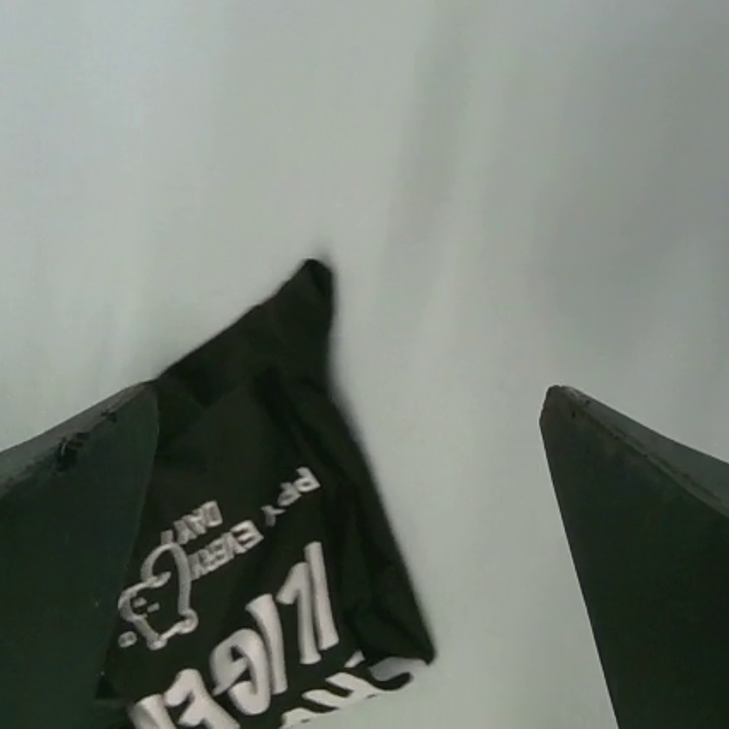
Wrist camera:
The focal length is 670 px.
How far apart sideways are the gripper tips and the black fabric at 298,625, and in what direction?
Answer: 1.0 inches to the left
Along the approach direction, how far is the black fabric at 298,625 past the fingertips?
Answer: ~0.4 inches
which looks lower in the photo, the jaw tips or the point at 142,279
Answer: the jaw tips
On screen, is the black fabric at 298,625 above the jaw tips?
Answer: no
